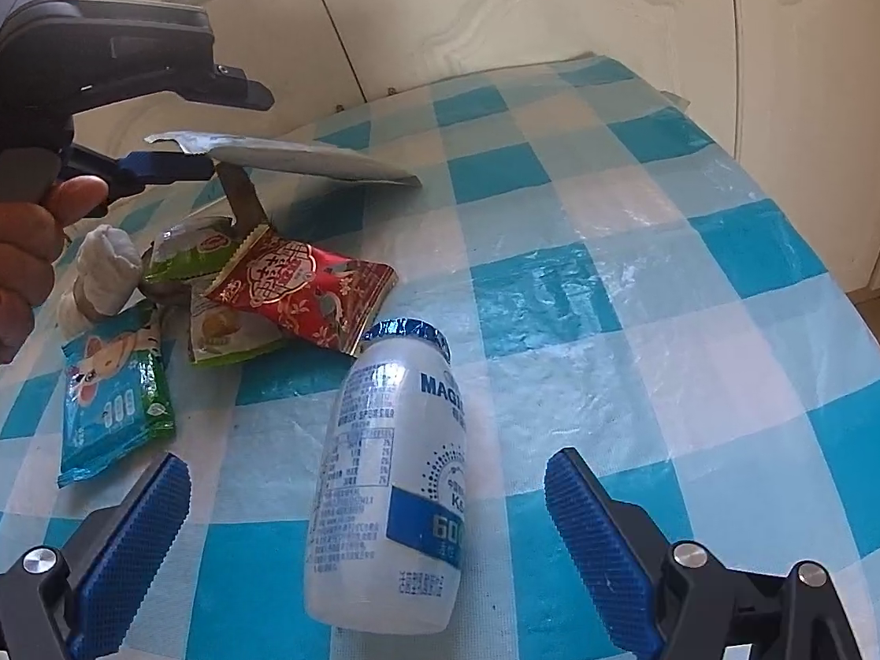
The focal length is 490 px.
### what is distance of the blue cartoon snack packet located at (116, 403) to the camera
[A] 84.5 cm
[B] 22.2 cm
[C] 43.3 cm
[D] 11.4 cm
[B] 22.2 cm

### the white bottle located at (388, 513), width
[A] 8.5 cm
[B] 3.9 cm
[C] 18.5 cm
[B] 3.9 cm

